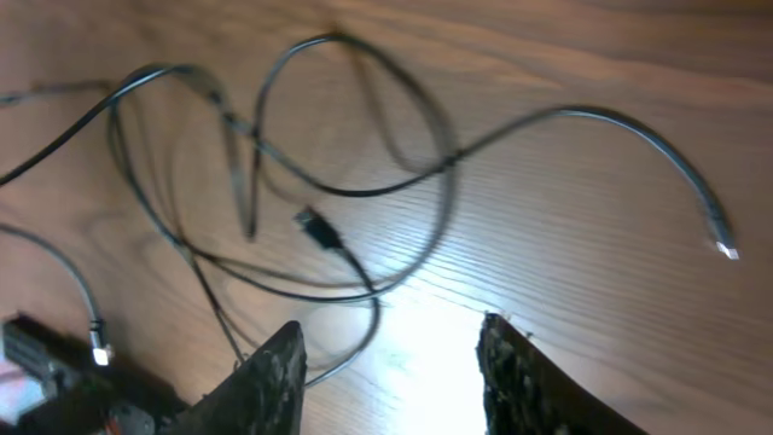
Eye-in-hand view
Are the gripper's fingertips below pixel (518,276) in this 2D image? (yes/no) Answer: Yes.
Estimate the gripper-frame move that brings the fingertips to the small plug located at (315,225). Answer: It's 5.7cm left, 7.1cm down and 22.0cm forward in the gripper's frame.
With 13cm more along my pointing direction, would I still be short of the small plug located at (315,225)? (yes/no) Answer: Yes
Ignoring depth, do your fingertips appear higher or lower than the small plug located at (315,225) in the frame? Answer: In the frame, the fingertips appear lower than the small plug located at (315,225).
